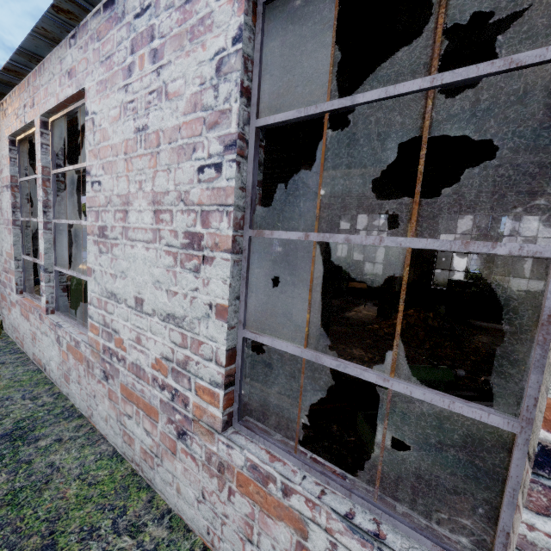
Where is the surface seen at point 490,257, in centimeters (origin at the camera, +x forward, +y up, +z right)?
(1083, 69, 844)

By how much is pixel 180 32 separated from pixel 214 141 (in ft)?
3.29

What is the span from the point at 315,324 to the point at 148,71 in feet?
13.8

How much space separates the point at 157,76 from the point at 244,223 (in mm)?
1590

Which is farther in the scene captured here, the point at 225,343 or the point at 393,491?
the point at 393,491

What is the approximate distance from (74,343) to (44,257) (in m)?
1.66

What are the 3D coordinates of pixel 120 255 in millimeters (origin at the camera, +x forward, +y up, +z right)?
(2992, 220, -1688)

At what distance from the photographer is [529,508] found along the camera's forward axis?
111 cm

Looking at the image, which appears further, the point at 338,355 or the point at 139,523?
the point at 338,355

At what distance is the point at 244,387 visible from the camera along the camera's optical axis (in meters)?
2.26

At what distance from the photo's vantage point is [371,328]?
8.72 meters

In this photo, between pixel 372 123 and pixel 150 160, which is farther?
pixel 372 123

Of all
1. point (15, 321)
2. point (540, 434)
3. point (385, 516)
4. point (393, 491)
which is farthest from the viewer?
point (15, 321)

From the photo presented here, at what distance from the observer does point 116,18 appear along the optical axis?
274 cm

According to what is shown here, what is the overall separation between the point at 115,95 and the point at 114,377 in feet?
10.1

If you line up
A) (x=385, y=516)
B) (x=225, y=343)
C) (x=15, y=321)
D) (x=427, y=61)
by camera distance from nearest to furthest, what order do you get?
(x=385, y=516), (x=225, y=343), (x=427, y=61), (x=15, y=321)

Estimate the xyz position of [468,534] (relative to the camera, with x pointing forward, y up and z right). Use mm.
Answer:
(2549, -2394, 1788)

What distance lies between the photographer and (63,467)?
10.0 ft

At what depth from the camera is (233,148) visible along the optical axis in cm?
192

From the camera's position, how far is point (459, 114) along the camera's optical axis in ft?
12.9

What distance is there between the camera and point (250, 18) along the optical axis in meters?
1.85

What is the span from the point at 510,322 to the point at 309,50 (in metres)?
12.3

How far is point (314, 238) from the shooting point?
5.68ft
